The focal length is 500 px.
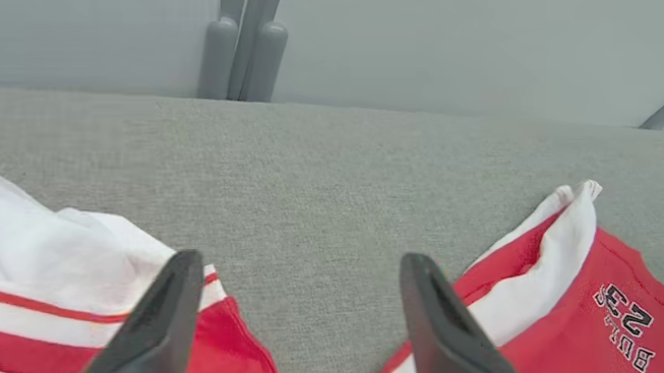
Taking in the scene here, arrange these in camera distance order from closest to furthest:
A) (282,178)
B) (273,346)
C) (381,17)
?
(273,346) → (282,178) → (381,17)

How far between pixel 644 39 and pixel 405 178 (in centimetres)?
77.9

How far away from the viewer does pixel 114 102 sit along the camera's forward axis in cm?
35.0

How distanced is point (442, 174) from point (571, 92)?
0.729m

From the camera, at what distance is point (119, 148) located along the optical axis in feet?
1.031

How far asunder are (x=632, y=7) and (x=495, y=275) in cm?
74.0

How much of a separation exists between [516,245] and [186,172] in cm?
22.9

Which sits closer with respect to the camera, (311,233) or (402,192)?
(311,233)

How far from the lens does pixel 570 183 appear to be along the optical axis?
0.455 m

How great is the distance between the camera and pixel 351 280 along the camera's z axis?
302mm

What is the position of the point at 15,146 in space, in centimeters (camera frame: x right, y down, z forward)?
(-19.2, -2.5, 28.9)

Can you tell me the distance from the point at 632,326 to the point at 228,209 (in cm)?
28.4

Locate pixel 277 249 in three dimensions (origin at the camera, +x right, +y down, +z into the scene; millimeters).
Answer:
(-33, 38, 298)

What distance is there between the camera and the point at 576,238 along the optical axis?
1.129 ft

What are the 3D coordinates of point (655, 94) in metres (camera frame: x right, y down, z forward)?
(0.663, -0.188, 1.098)

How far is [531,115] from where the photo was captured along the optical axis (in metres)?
1.031

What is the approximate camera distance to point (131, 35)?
625 millimetres

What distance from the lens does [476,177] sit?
41.4cm

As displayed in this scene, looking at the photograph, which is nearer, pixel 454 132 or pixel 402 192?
pixel 402 192

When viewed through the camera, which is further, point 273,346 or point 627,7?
point 627,7

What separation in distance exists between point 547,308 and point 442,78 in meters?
0.630

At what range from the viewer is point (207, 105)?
15.27 inches

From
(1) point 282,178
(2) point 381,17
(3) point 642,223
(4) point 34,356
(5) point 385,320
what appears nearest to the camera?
(4) point 34,356
